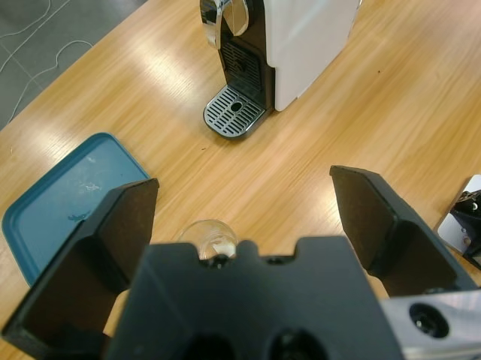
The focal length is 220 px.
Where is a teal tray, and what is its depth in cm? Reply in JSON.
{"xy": [64, 198], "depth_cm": 36.8}
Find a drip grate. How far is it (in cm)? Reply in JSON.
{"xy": [234, 112], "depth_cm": 34.9}
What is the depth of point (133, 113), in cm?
40.2
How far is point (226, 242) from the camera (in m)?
0.319
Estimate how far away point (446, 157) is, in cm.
31.7
